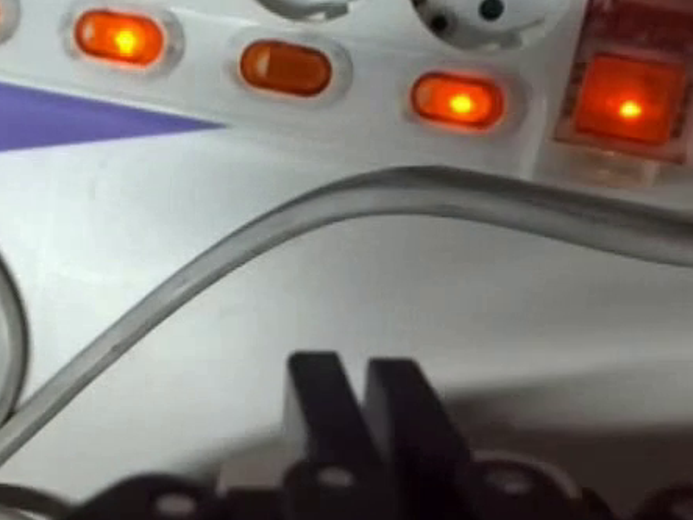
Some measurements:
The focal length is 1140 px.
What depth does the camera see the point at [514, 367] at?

339mm.

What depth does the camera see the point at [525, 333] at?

337mm.

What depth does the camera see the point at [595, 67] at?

286mm.

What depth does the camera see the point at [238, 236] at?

325mm.

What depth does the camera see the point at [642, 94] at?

288mm.

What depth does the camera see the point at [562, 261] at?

333mm.

